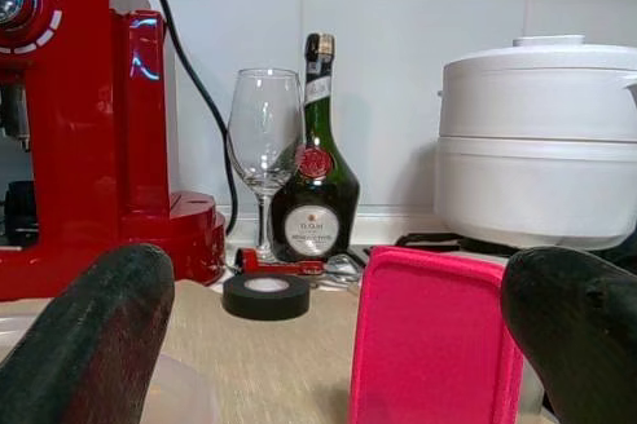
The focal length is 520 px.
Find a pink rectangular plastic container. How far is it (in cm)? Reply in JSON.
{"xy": [438, 358], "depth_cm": 18.9}
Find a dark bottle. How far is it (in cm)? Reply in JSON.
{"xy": [313, 208], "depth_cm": 54.6}
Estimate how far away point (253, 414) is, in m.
0.26
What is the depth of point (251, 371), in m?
0.31
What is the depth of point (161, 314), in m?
0.09
